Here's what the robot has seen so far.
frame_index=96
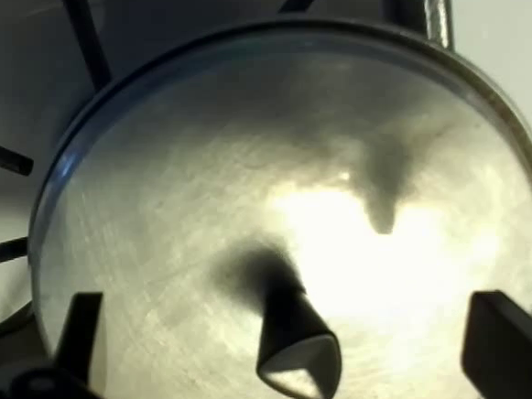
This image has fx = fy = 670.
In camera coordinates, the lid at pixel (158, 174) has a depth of 0.19 m.
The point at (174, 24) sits 0.26 m from the camera.
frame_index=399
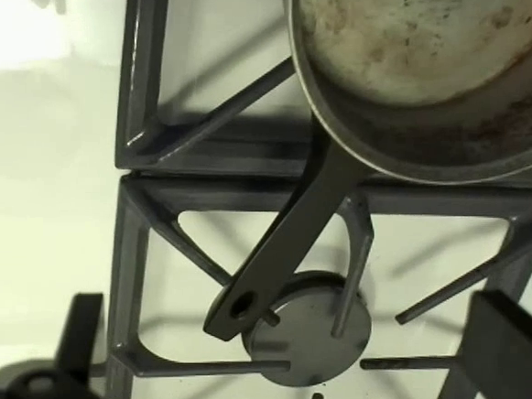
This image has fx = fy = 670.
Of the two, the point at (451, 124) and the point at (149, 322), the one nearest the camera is the point at (451, 124).
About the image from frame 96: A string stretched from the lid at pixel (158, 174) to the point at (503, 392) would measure 0.10 m.
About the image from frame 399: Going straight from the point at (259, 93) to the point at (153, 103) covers 0.05 m.
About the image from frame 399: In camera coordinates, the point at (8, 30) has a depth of 0.29 m.
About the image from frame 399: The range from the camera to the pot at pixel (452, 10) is 0.32 m.
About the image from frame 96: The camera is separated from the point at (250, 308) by 0.20 m.
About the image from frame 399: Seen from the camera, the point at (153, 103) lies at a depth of 0.33 m.
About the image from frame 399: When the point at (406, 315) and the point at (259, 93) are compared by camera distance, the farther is the point at (406, 315).
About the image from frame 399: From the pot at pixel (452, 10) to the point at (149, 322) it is 0.23 m.
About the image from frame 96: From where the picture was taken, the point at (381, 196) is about 0.19 m away.
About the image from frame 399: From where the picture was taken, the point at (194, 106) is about 0.35 m away.
